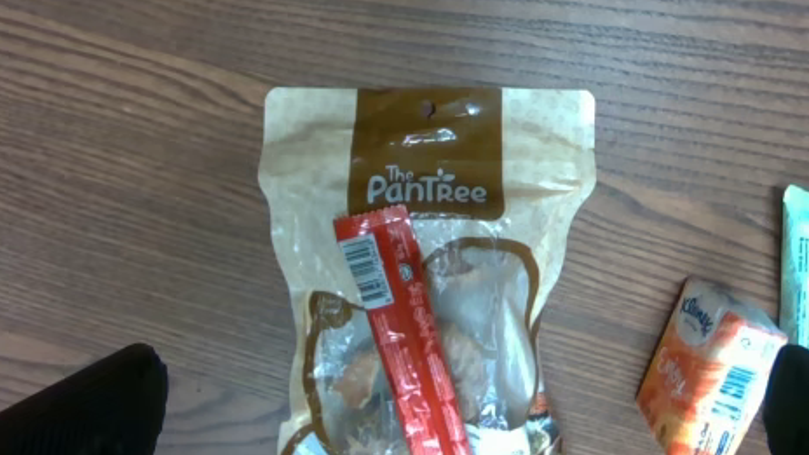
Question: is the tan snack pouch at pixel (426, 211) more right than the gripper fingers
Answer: no

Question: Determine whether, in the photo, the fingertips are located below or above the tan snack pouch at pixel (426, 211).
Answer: In the photo, the fingertips are below the tan snack pouch at pixel (426, 211).

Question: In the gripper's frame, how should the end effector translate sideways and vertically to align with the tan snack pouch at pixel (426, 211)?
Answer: The gripper should go 0.013 m left and 0.052 m down.

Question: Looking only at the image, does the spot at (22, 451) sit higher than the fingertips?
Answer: No.

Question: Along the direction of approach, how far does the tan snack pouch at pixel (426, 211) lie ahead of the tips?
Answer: 0.148 m in the pointing direction.

